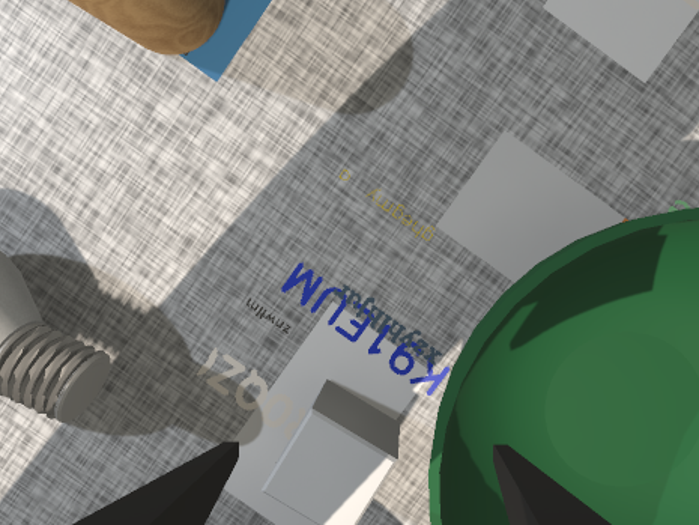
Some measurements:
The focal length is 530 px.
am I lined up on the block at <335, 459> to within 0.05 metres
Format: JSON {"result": true}
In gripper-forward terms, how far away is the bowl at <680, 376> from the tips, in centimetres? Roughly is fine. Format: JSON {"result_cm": 6}
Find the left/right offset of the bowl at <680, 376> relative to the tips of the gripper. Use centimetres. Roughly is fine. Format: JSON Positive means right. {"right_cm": 12}
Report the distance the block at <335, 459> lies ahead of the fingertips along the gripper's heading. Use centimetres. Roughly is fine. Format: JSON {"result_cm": 3}
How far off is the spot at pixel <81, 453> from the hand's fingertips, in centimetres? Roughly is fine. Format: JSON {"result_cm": 14}
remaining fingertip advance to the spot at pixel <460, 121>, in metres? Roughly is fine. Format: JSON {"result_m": 0.06}
